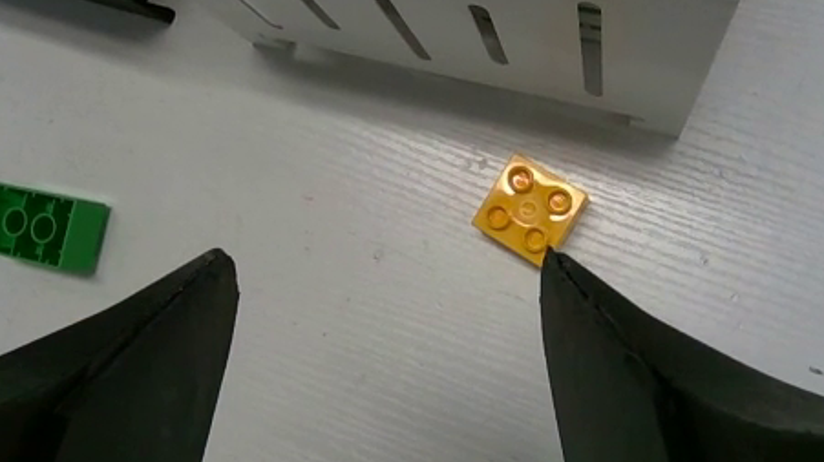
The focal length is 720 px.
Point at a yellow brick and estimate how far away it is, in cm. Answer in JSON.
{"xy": [532, 207], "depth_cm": 26.1}
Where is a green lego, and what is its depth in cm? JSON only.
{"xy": [44, 229], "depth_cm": 31.7}
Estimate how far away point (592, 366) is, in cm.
10.8
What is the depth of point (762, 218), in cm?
25.8
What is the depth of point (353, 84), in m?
0.308
